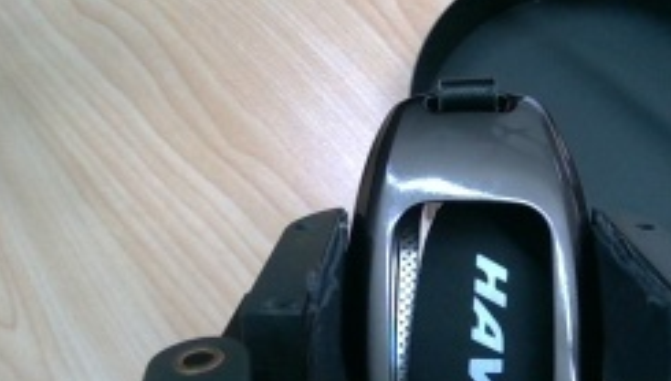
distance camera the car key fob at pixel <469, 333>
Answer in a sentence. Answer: The distance between the lens and the car key fob at pixel <469, 333> is 8.5 cm.
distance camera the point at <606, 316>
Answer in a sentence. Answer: The distance between the lens and the point at <606, 316> is 8.5 cm.
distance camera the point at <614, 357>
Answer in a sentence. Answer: The distance between the lens and the point at <614, 357> is 8.2 cm.
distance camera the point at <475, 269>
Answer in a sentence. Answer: The distance between the lens and the point at <475, 269> is 8.8 cm.
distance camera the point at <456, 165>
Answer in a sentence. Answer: The distance between the lens and the point at <456, 165> is 9.6 cm.
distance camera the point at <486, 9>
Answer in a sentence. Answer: The distance between the lens and the point at <486, 9> is 27.5 cm.
